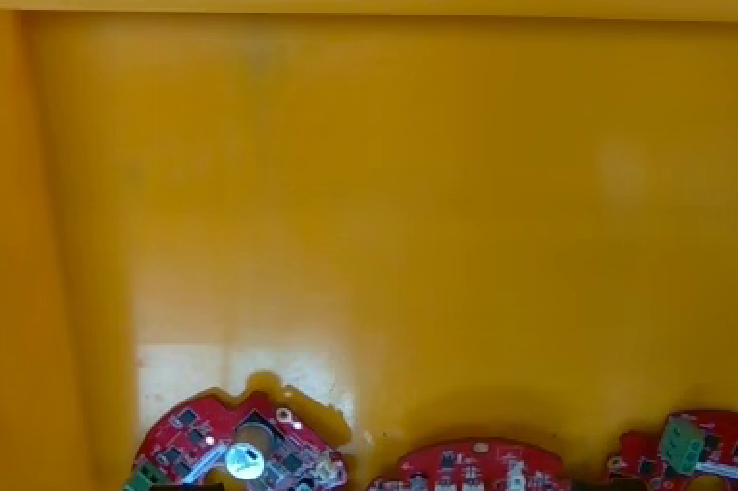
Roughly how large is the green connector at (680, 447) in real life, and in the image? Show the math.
Real size ≈ 1.9 cm
Edges: (674, 467), (689, 421)
Apparent size = √((689 - 674)² + (467 - 421)²) = 48 px
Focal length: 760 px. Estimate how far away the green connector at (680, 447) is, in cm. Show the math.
Depth = focal length × real size / apparent size = 760 × 1.9 / 48 = 30.1 cm
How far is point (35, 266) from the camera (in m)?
0.263
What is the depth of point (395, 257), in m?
0.281
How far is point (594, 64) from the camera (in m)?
0.258
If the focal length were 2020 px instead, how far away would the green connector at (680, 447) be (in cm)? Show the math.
Depth = focal length × real size / apparent size = 2020 × 1.9 / 48 = 80.0 cm
